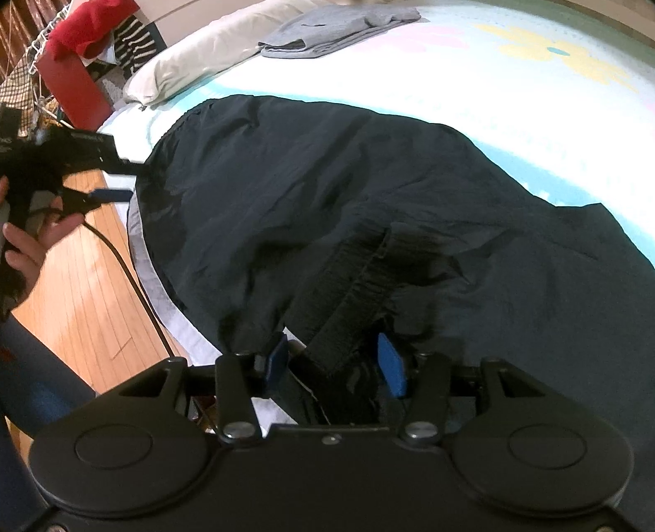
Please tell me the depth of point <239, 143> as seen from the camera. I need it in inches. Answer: 9.8 inches
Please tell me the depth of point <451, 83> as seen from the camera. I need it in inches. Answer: 11.5 inches
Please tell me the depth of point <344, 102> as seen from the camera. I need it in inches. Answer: 12.0 inches
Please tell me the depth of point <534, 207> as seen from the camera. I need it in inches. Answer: 6.3 inches
